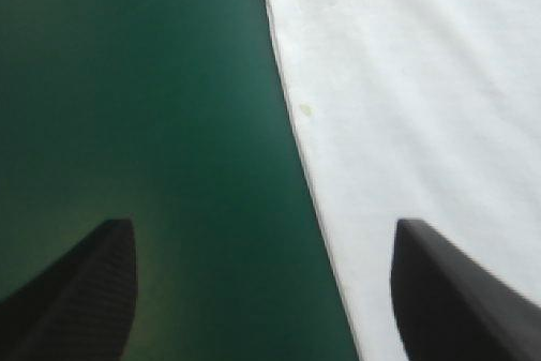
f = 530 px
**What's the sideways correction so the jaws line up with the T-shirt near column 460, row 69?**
right by 8.2 centimetres

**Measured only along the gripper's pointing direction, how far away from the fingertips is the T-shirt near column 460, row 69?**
11.4 centimetres

